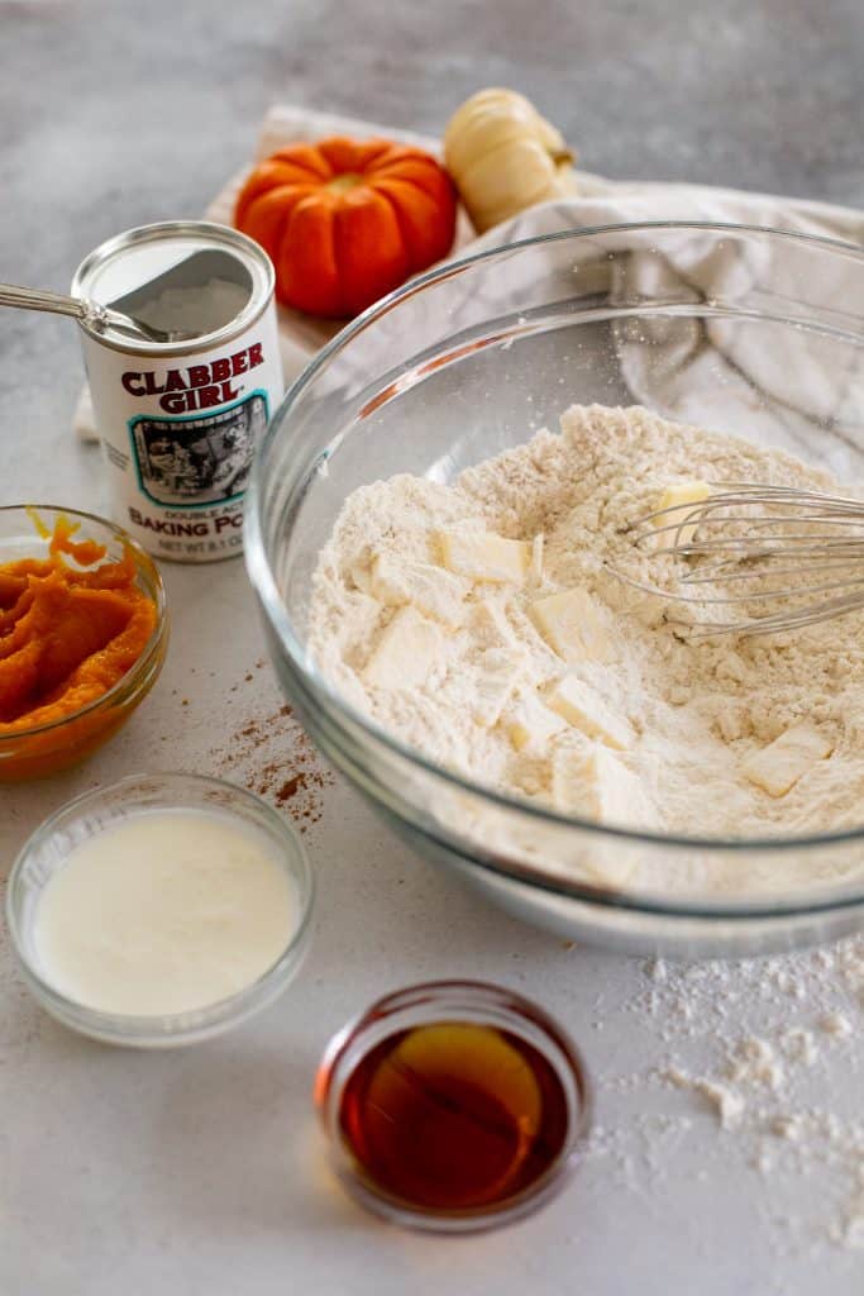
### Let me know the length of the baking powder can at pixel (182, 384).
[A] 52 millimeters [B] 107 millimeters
B

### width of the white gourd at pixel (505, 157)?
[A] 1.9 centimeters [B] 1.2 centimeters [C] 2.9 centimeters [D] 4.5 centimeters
D

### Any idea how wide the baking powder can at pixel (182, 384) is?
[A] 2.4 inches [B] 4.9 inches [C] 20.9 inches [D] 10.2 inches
A

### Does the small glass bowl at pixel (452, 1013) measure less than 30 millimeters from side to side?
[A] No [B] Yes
A

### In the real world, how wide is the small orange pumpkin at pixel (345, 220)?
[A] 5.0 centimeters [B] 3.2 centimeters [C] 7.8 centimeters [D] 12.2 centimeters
C

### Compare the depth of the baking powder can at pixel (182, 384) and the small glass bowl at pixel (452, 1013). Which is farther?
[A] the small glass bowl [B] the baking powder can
B

